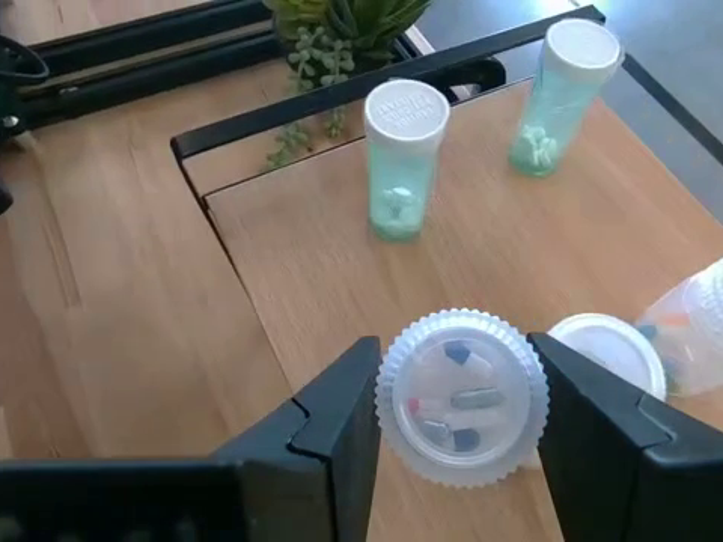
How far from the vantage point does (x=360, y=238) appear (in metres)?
0.200

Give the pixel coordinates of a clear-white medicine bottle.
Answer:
(463,395)

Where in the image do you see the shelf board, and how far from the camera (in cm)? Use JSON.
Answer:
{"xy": [523, 240], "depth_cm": 20.0}

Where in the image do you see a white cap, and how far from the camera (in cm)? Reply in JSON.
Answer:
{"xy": [604, 350], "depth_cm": 13.7}

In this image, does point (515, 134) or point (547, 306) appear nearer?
point (547, 306)

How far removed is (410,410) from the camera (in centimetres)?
8.7

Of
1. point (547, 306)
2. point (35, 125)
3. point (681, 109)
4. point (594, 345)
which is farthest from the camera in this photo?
point (681, 109)

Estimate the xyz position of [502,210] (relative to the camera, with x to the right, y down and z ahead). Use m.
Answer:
(0.061, -0.027, 0.207)

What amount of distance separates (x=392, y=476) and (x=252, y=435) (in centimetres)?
10.7

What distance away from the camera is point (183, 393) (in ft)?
1.045

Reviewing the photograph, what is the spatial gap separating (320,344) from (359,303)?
2.1 centimetres

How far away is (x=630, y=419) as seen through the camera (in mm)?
64

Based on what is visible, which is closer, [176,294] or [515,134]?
[515,134]

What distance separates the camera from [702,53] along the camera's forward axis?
1704 millimetres

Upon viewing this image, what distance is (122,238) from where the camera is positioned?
1.218 feet

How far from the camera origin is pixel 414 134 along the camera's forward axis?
0.479 feet

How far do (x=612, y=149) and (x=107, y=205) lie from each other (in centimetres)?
35.0

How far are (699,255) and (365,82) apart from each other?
15.9 cm

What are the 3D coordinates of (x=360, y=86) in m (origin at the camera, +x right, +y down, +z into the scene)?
(0.000, -0.074, 0.196)

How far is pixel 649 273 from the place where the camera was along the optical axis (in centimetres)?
19.2
